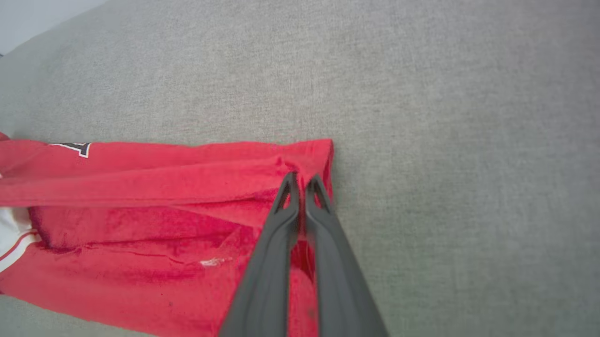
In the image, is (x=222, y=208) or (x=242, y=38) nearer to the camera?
(x=222, y=208)

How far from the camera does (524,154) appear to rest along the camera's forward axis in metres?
0.132

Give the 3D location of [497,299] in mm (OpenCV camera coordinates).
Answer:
(111, 75, 121)

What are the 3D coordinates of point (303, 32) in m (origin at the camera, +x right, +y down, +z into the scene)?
(0.004, -0.115, 0.194)

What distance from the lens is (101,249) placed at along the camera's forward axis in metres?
0.188

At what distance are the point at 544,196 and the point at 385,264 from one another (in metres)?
0.099

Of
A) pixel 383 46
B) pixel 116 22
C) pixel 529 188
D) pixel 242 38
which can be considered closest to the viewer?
pixel 529 188

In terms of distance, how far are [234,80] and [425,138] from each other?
15.7 centimetres

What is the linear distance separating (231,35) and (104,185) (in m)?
0.177

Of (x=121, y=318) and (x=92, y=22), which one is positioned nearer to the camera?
(x=121, y=318)

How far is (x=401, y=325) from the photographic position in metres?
0.130

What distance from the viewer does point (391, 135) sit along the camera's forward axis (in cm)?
15.2

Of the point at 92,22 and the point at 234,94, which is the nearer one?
the point at 234,94

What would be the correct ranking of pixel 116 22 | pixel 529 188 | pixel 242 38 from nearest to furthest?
pixel 529 188 < pixel 242 38 < pixel 116 22

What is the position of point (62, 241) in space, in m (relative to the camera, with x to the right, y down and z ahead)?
(-0.227, 0.073, 0.208)

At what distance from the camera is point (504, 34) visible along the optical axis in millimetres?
153

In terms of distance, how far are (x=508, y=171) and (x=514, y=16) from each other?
119 millimetres

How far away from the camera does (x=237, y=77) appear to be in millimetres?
197

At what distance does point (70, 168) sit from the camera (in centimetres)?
21.9

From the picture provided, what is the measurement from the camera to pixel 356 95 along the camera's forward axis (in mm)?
165

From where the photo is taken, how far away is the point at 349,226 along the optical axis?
0.147 m

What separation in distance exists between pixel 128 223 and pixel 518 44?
0.327 m

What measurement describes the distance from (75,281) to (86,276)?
12 mm
